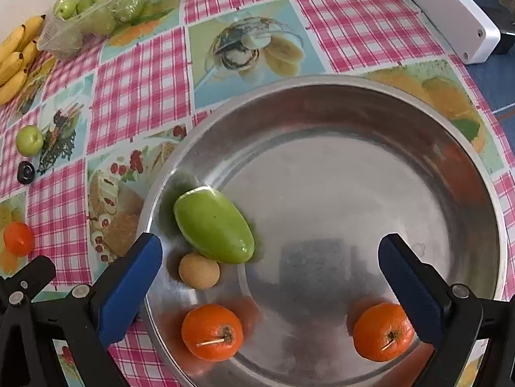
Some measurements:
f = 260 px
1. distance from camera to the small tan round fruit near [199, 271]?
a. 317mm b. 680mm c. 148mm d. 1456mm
c
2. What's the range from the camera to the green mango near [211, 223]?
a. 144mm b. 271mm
a
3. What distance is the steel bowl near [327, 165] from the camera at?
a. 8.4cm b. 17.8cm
b
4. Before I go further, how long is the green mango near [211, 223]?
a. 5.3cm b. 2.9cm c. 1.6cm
a
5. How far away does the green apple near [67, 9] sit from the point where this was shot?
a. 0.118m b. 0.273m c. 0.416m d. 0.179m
b
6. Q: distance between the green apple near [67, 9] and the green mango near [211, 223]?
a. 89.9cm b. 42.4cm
b
